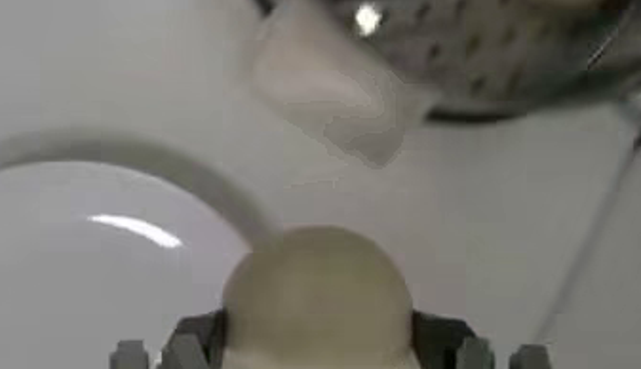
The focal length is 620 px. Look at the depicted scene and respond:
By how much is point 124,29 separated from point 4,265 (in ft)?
0.634

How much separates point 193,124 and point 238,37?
0.255 ft

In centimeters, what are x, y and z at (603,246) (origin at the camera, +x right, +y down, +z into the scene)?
(25.4, 5.5, 57.2)

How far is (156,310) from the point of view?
472mm

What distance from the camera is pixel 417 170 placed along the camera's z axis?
546mm

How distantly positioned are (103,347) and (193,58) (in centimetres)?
23.0

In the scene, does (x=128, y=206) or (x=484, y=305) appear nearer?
(x=128, y=206)

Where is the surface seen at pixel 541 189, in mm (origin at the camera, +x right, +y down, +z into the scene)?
(204, 4, 589)

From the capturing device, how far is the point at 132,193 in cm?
45.9

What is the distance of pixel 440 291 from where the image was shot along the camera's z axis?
562 mm

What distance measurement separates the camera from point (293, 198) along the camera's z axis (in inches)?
20.12

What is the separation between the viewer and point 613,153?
2.001 ft

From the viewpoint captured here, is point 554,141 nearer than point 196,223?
No

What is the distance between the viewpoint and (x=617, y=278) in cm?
56.3

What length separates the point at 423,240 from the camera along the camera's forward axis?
0.553 m

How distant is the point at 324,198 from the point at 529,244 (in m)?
0.208

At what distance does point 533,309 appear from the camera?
1.943 feet

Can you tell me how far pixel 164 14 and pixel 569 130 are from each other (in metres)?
0.383

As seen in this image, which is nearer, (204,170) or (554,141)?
(204,170)

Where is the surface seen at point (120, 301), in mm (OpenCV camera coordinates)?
(-151, 88, 464)

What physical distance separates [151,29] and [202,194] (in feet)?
0.434
